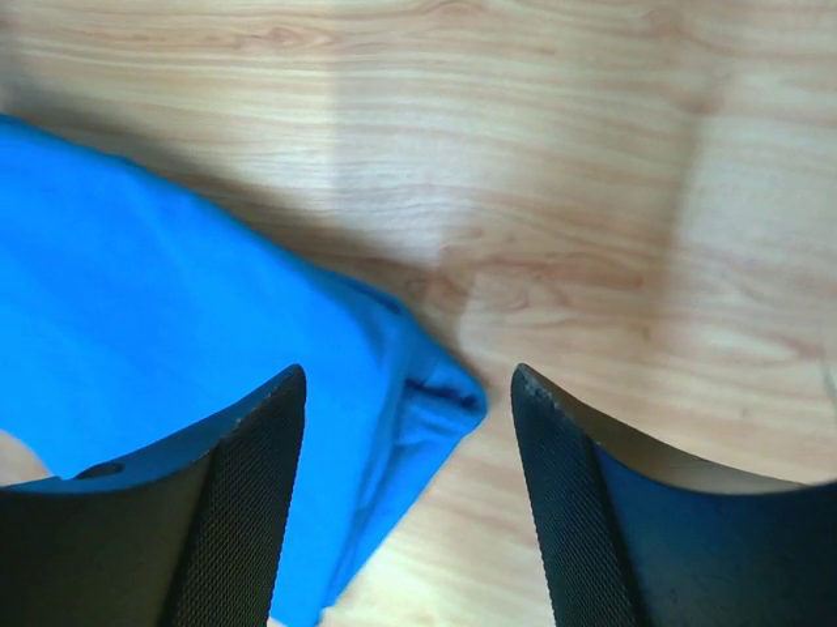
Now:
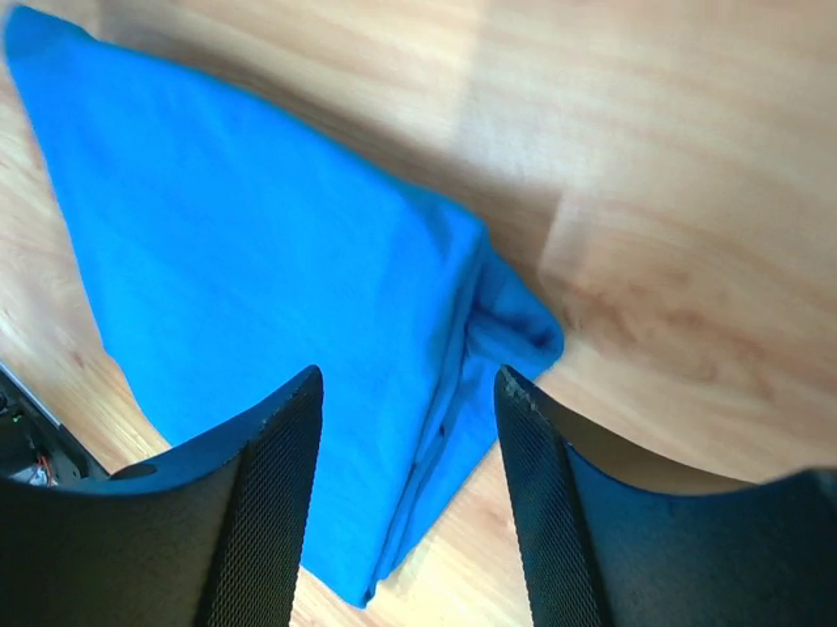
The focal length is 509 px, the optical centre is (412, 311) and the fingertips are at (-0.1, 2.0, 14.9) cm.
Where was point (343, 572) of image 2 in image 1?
[293, 608]
